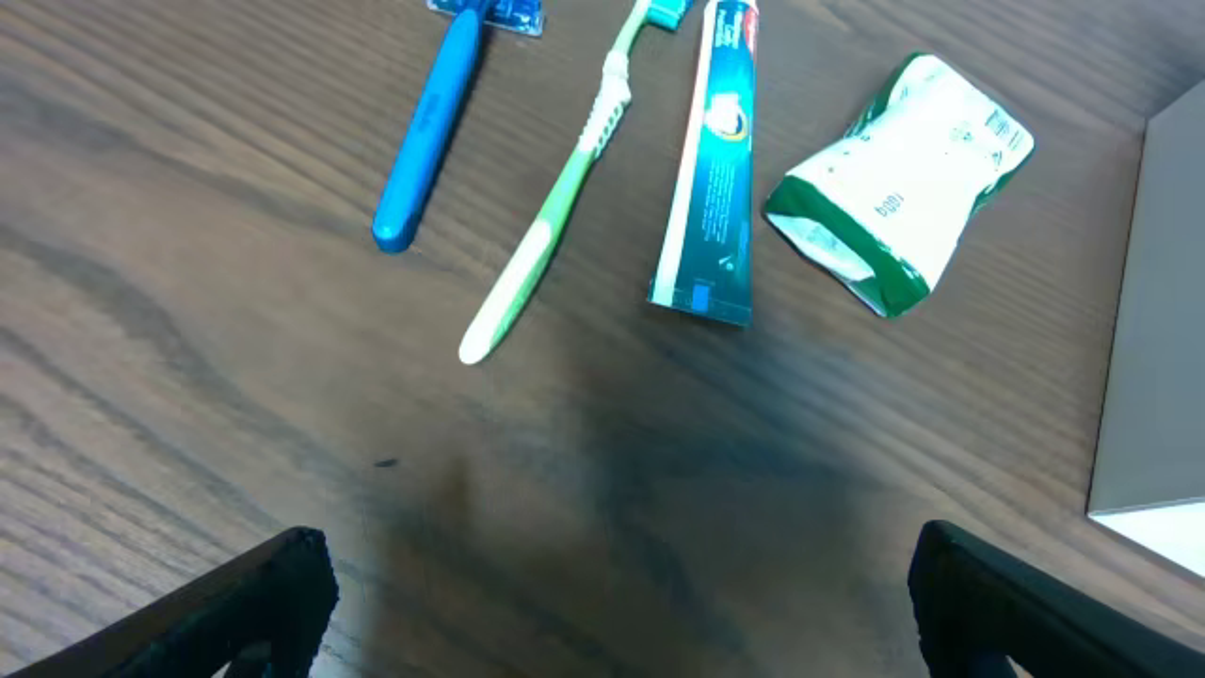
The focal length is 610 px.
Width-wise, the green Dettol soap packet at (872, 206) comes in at 1.8 inches.
